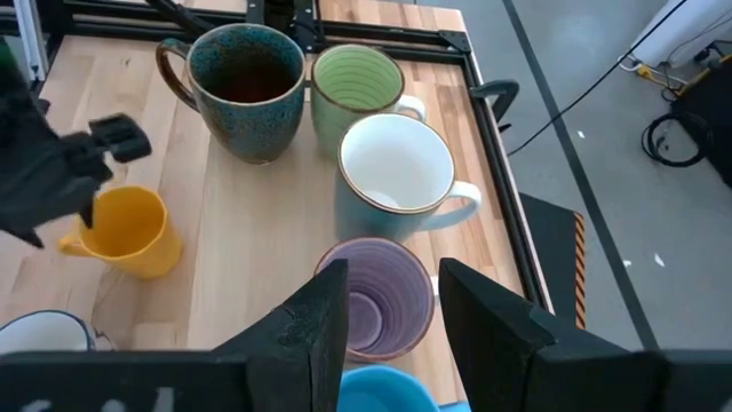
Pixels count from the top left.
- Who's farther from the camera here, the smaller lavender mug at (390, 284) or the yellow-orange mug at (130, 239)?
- The yellow-orange mug.
